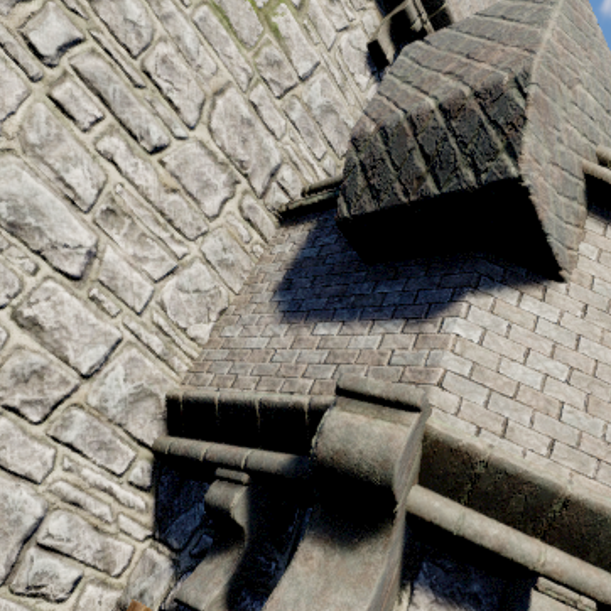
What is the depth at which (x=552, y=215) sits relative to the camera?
10.5 ft

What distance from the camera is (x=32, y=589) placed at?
3466 millimetres

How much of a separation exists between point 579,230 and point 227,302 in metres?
2.84

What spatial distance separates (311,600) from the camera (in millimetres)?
2463

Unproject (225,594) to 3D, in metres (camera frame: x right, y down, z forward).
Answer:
(-0.48, 1.77, 3.13)

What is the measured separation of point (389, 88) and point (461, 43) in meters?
0.57

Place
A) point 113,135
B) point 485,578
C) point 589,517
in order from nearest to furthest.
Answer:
1. point 589,517
2. point 485,578
3. point 113,135

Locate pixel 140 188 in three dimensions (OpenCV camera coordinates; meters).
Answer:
(-1.23, -0.86, 4.34)

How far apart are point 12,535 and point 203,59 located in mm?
3937

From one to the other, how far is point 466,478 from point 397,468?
499 mm

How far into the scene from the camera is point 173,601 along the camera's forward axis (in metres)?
3.50

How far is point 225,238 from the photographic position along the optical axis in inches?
191

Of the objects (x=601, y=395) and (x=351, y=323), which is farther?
(x=351, y=323)

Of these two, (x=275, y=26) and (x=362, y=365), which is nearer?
(x=362, y=365)

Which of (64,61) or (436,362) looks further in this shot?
(64,61)

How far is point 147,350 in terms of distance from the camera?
423cm

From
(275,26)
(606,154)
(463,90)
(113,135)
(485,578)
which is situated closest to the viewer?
(485,578)

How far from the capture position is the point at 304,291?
14.1 feet

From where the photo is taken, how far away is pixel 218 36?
16.5 feet

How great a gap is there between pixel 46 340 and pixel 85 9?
7.72ft

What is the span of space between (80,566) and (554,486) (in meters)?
3.18

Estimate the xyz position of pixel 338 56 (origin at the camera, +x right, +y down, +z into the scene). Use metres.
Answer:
(0.38, -2.63, 6.18)

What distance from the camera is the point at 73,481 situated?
3.73 meters
